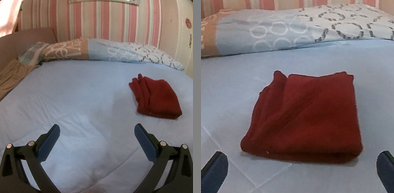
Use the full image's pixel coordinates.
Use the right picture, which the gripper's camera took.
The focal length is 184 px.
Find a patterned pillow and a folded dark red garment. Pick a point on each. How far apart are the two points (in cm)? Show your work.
Patterned pillow: pixel (294, 31), depth ≈ 85.0 cm
Folded dark red garment: pixel (306, 117), depth ≈ 34.7 cm
Offset in the image plane ≈ 37.6 cm
Depth offset = 85.0 - 34.7 = 50.3 cm
Total distance = sqrt(offset in the image plane^2 + depth offset^2) = sqrt(37.6^2 + 50.3^2) = 62.8 cm
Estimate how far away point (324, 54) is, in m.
0.782
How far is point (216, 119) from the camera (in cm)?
43.5
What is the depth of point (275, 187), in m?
0.274
